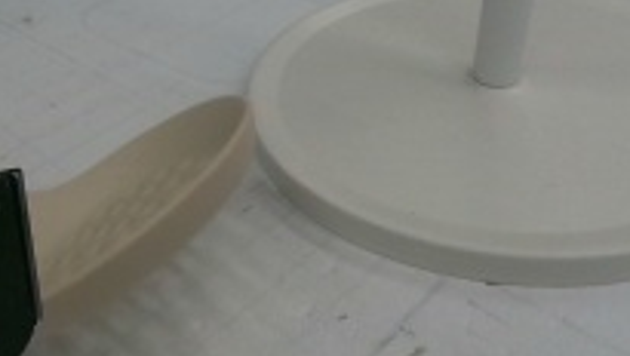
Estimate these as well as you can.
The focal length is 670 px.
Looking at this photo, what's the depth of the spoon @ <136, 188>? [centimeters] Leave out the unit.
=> 22.5
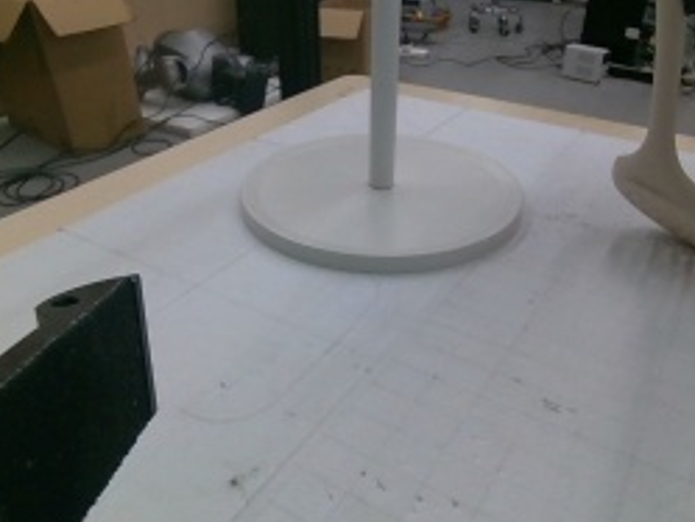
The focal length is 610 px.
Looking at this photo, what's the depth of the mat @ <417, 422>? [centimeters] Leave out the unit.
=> 27.2
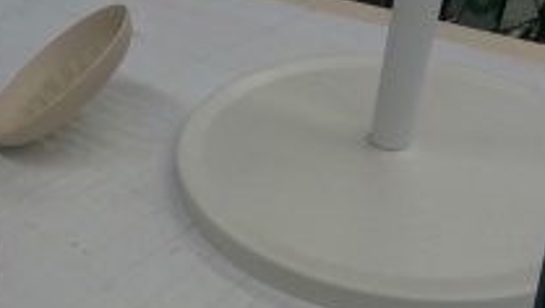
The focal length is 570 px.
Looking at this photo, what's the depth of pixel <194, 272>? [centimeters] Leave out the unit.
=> 21.4
